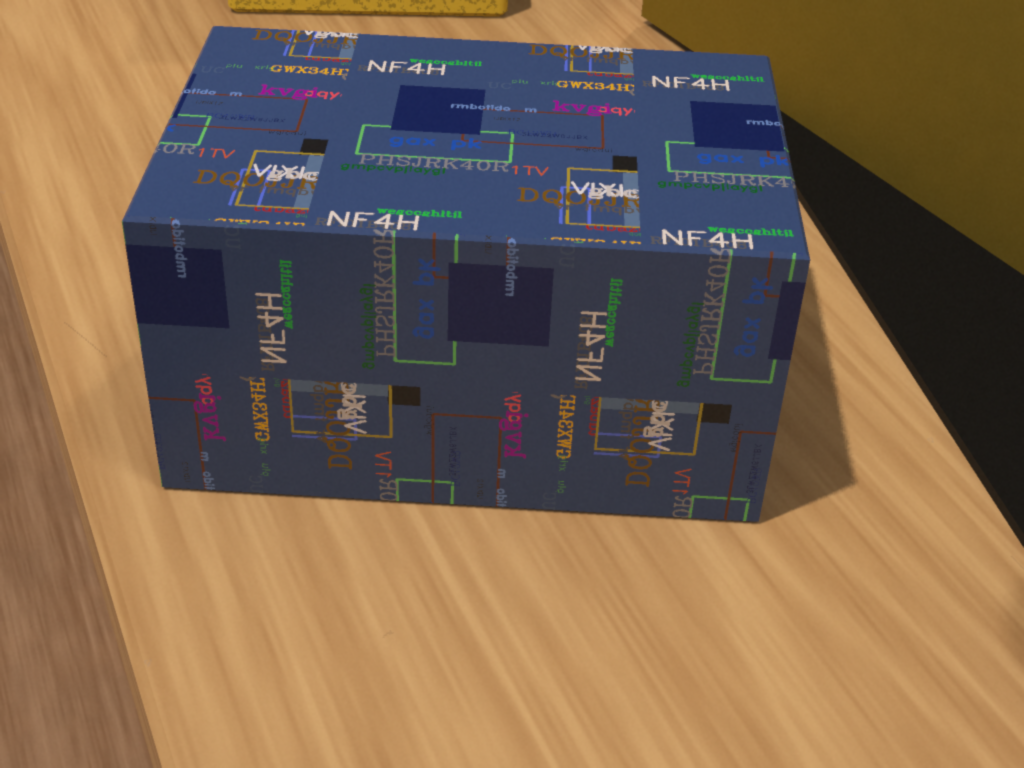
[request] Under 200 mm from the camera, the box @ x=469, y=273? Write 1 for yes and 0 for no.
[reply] 0
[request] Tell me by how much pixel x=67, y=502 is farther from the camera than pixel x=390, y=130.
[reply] about 1036 mm
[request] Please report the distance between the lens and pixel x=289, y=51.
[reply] about 312 mm
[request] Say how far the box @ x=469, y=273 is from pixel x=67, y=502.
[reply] about 1136 mm
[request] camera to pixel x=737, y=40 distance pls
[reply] about 439 mm
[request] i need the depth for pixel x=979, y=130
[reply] about 367 mm
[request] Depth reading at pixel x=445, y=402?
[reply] about 282 mm
